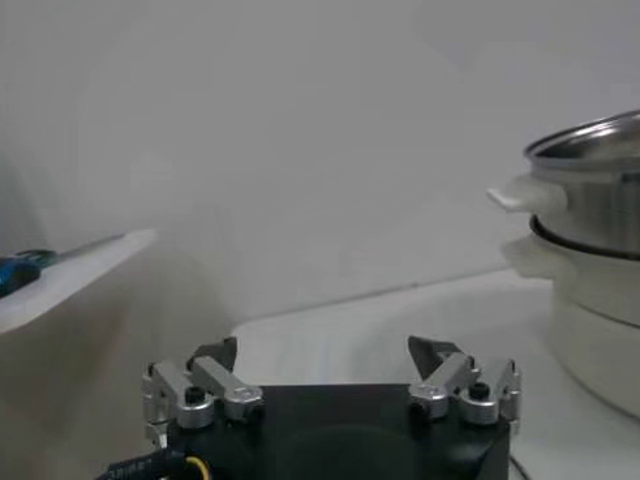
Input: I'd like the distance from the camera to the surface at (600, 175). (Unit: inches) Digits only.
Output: 12.0
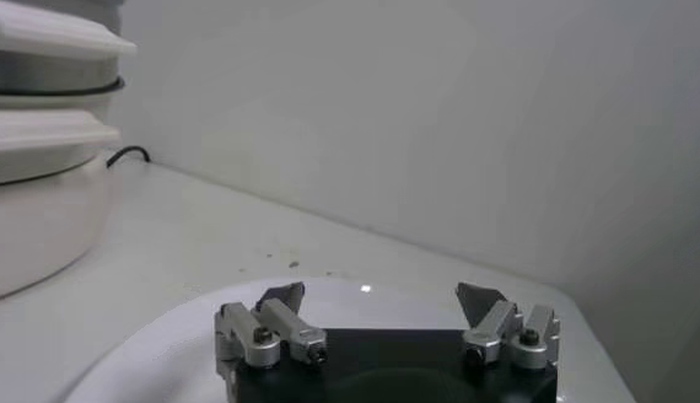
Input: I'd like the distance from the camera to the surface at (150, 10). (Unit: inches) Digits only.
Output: 22.3
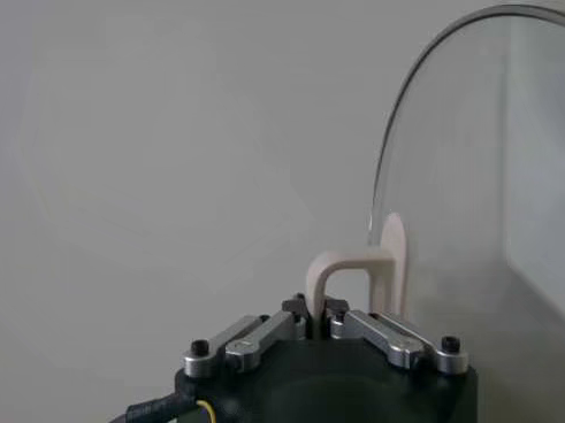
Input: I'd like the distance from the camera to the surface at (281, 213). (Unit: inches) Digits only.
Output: 26.3
